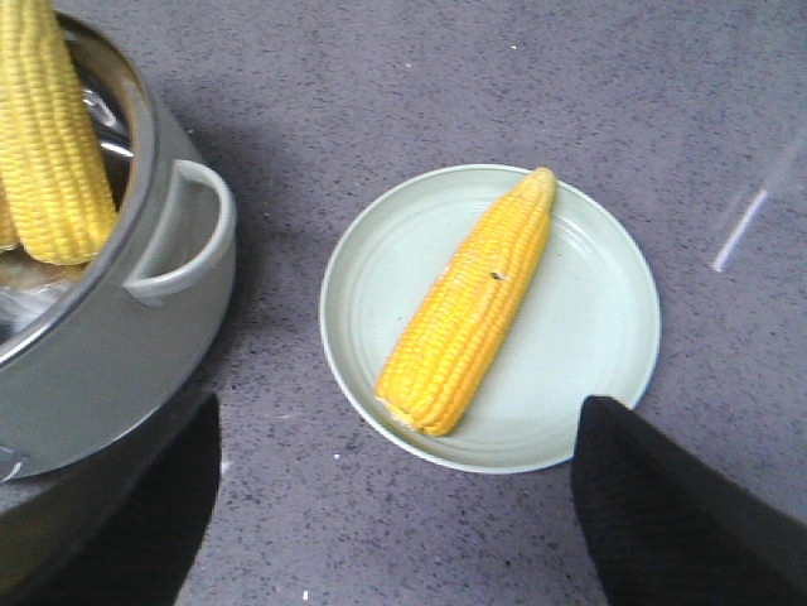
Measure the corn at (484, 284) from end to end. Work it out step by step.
Physical span ≈ 17.7 cm
Edges: (404, 424), (550, 170)
Span in pixels = sqrt((550 - 404)^2 + (424 - 170)^2) = 293 px
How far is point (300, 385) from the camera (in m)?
0.381
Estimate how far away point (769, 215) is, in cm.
41.2
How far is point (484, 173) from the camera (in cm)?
41.2
